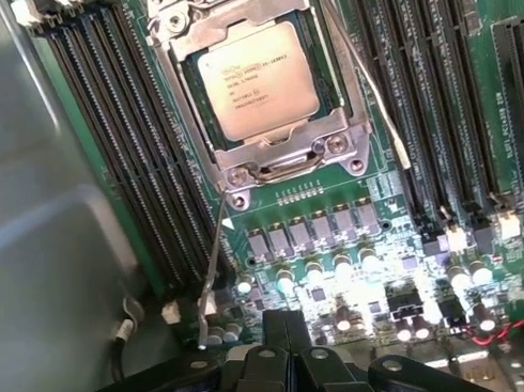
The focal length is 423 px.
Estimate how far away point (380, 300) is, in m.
0.206
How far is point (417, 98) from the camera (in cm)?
16.8
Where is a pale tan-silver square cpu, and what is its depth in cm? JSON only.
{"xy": [258, 78], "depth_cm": 17.0}
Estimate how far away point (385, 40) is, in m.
0.163
